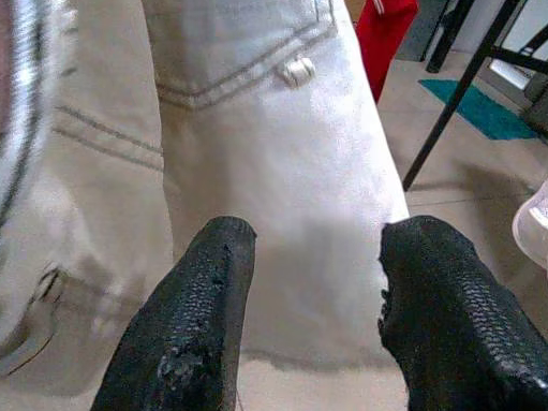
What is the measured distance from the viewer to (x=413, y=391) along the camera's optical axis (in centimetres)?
8.1

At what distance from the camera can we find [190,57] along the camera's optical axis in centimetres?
16.2

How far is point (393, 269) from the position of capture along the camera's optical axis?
0.090 metres

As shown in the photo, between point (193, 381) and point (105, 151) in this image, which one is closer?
point (193, 381)

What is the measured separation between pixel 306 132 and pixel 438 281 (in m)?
0.097

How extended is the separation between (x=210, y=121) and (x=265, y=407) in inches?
28.74

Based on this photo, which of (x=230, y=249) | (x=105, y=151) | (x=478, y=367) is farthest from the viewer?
(x=105, y=151)

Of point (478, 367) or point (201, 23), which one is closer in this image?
point (478, 367)

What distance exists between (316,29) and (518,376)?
129mm

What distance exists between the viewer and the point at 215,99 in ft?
0.542

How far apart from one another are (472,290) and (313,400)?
81.8cm

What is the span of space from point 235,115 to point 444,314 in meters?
0.117

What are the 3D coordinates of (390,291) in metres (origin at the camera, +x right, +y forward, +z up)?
(0.025, 0.093, -0.018)

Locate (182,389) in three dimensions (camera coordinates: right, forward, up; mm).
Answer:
(-12, 59, -24)

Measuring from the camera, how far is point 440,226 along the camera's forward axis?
0.086 m

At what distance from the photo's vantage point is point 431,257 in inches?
3.04

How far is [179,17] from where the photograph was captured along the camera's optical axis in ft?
0.514

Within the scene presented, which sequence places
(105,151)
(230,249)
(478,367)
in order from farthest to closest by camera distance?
(105,151)
(230,249)
(478,367)

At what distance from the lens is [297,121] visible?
159mm

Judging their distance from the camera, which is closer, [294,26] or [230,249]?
[230,249]

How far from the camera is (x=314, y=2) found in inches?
5.90

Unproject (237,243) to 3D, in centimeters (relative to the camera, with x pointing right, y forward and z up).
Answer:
(-0.7, 8.7, -0.7)
